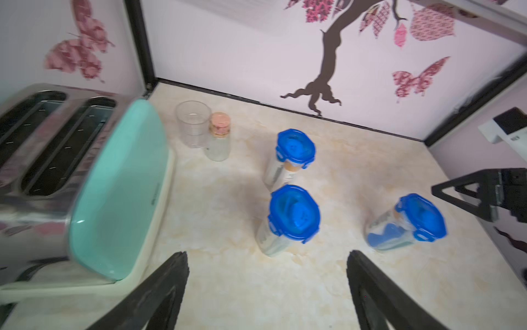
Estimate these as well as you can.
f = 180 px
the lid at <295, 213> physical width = 3.3 inches
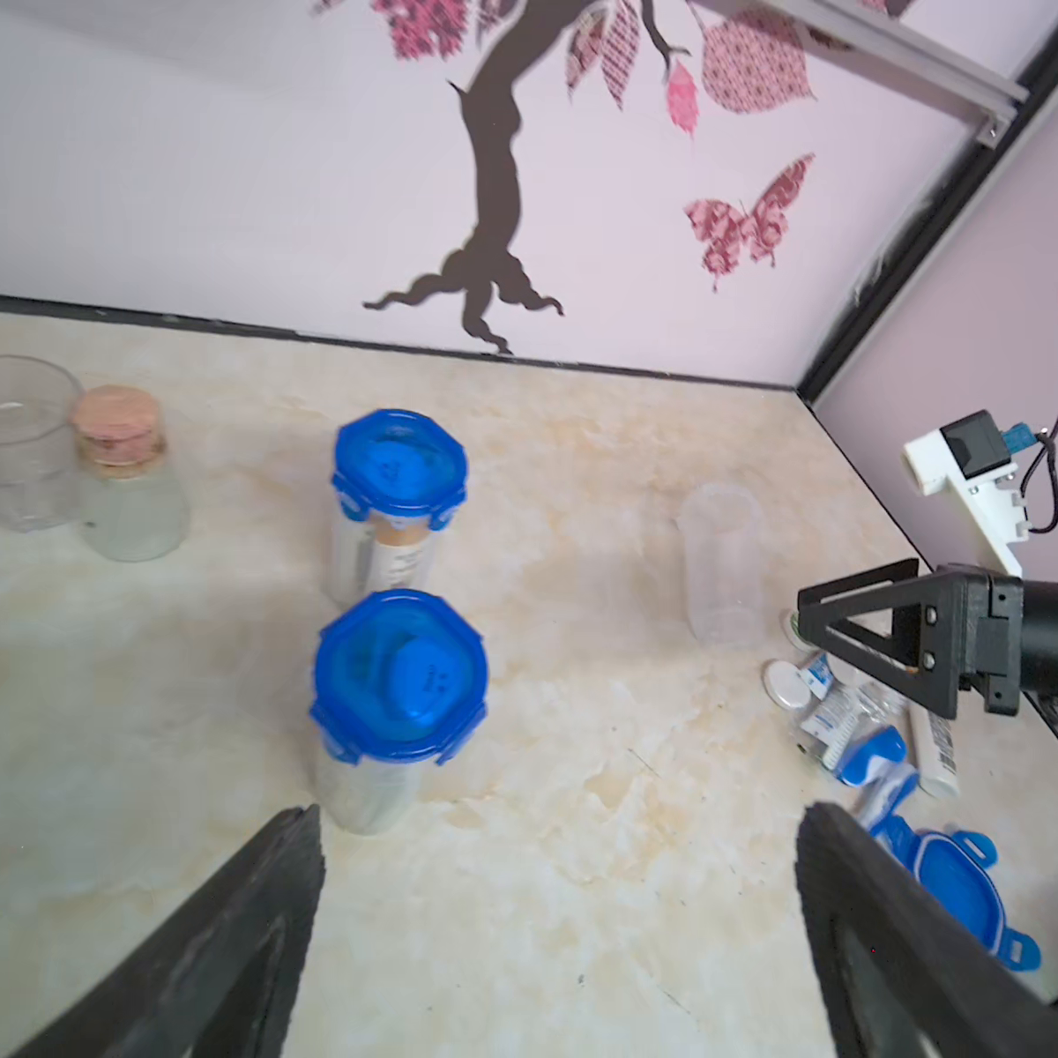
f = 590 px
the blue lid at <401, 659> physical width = 3.3 inches
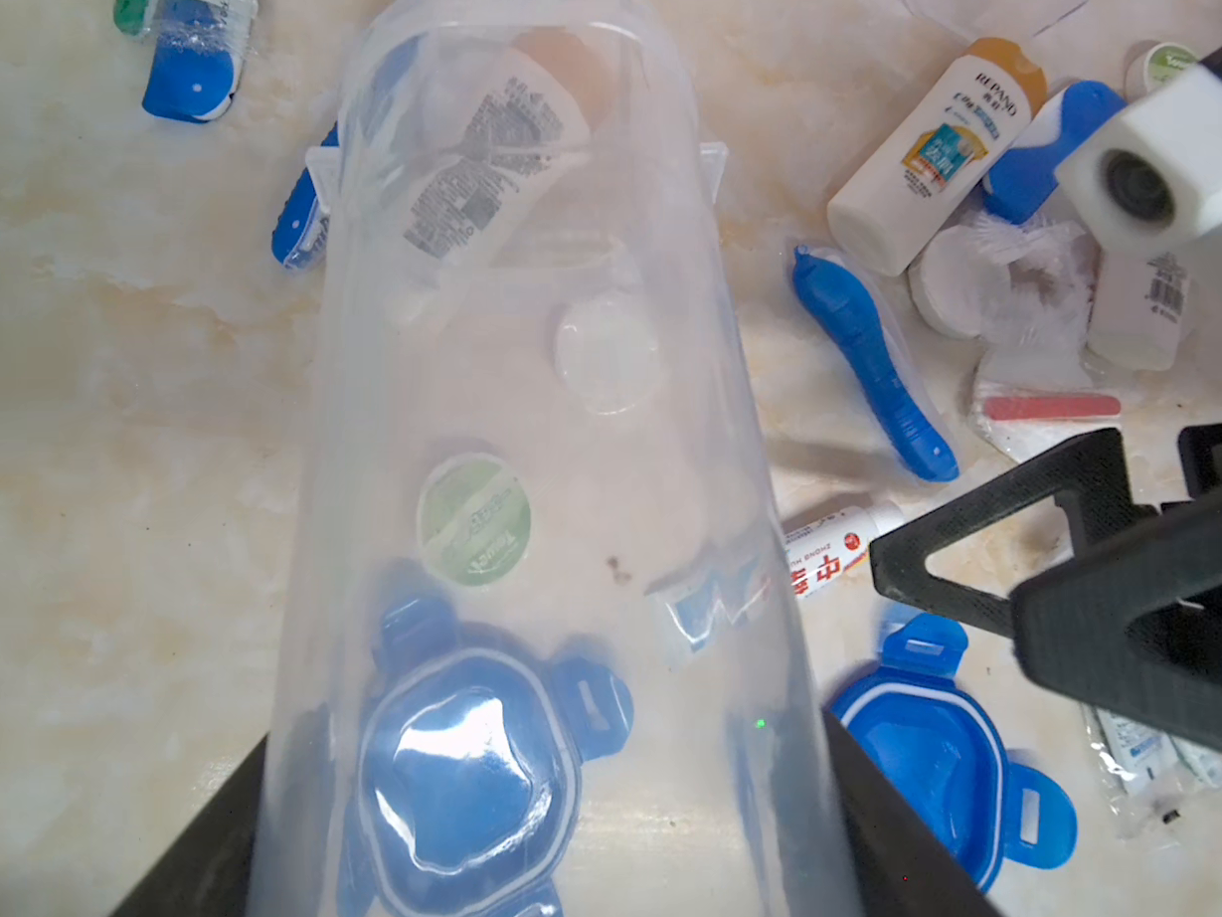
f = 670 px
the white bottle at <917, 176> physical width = 1.5 inches
